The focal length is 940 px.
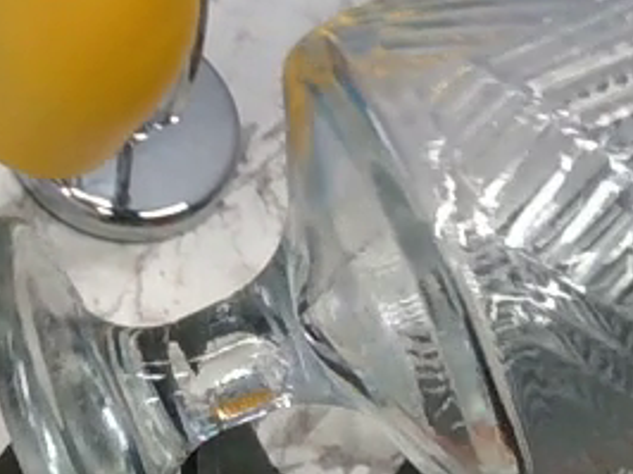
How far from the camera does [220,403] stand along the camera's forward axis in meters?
0.112

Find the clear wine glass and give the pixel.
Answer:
(610, 179)

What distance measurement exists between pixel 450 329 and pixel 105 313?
1.505 feet

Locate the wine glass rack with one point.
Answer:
[160,179]

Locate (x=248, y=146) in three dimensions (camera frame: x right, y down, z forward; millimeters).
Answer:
(-45, -58, 612)

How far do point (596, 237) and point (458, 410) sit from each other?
0.071ft

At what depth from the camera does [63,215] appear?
534mm

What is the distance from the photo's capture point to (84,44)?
297 mm

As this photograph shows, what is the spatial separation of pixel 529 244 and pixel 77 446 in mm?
48

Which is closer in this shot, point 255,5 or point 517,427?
point 517,427

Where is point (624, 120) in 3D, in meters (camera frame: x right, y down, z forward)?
(0.029, -0.011, 0.093)

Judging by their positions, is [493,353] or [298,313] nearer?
[493,353]

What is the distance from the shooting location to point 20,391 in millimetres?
87

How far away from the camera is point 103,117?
1.065 feet

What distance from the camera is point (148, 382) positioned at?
10.7 centimetres

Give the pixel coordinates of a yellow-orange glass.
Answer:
(74, 25)

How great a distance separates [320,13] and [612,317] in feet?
2.013

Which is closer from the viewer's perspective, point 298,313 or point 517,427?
point 517,427

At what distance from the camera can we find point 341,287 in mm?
105

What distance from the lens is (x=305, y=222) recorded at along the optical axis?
10.8 centimetres
